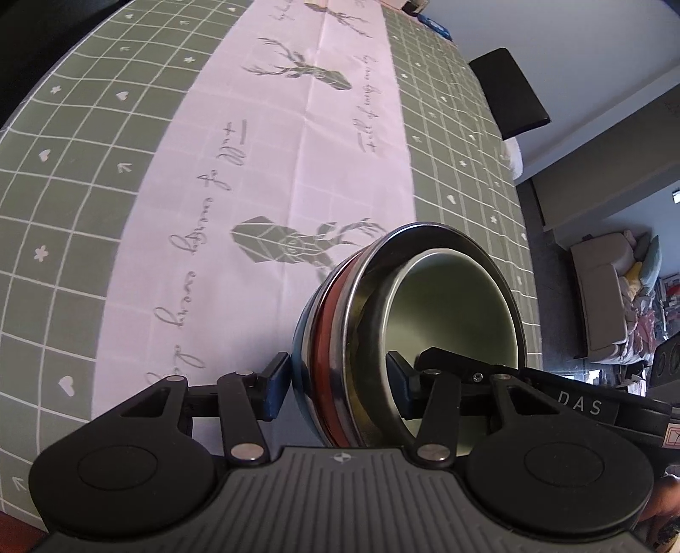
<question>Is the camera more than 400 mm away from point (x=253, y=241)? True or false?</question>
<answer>False</answer>
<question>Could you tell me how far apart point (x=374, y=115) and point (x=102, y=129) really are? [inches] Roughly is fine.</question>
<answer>14</answer>
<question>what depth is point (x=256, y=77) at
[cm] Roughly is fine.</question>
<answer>33</answer>
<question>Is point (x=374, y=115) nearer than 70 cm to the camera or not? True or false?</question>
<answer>True</answer>
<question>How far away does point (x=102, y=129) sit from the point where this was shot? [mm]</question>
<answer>217</answer>
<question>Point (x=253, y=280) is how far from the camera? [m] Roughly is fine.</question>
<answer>0.25</answer>
